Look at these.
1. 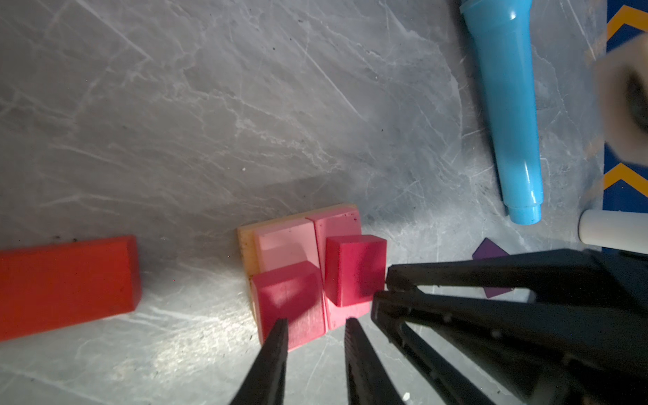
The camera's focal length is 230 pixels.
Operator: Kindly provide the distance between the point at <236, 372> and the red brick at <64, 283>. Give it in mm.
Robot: 96
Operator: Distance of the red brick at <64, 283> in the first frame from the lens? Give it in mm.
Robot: 90
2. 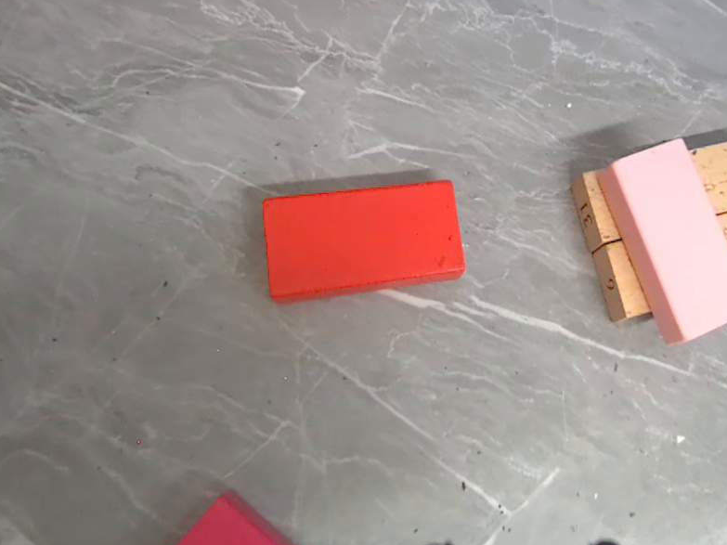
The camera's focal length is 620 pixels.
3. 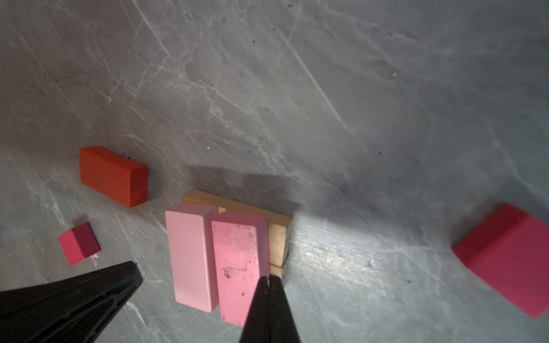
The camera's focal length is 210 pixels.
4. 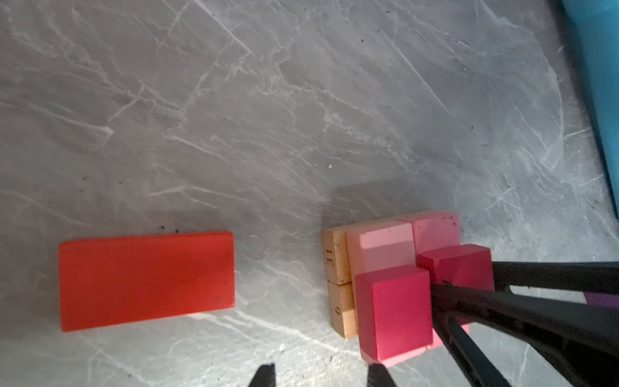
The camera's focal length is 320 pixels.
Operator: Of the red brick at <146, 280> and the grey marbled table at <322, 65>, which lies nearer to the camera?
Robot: red brick
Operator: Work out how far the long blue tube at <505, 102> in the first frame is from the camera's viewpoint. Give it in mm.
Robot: 209
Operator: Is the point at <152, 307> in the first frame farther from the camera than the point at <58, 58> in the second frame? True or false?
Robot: False.
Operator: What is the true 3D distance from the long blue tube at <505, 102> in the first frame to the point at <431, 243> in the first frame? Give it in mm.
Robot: 132
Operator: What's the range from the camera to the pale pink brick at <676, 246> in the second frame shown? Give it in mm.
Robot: 187
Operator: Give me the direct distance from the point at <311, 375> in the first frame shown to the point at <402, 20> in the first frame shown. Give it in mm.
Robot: 254
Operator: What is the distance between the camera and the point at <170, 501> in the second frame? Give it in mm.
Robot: 206
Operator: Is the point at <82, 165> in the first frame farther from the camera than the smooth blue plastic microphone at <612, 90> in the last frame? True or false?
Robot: False.
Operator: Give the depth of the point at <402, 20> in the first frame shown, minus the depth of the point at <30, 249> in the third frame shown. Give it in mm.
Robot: -82
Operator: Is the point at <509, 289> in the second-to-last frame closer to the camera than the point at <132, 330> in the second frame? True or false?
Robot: True.
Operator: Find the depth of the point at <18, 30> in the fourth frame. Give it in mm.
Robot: 127
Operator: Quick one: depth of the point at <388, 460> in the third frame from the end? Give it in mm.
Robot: 206
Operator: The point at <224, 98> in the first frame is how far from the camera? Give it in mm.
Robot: 126
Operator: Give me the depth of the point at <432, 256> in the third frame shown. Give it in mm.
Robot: 110
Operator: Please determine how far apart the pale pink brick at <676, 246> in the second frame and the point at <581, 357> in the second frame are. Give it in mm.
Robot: 50
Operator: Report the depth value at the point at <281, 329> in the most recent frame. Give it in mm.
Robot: 160
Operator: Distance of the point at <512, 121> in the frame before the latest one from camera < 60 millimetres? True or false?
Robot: False.
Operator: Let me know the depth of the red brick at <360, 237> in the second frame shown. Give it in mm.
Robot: 204
